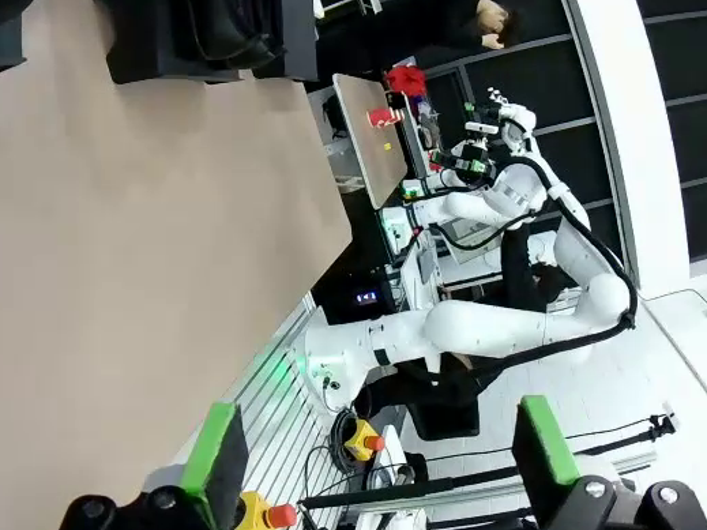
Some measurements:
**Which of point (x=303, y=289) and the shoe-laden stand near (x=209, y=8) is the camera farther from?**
Point (x=303, y=289)

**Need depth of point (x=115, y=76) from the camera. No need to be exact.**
49 cm

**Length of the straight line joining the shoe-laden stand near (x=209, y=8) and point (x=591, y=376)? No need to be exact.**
369 cm

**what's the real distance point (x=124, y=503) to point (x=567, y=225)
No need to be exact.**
103 cm

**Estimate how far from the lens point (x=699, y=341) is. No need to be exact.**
313 cm

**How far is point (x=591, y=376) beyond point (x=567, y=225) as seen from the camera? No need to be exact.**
231 cm

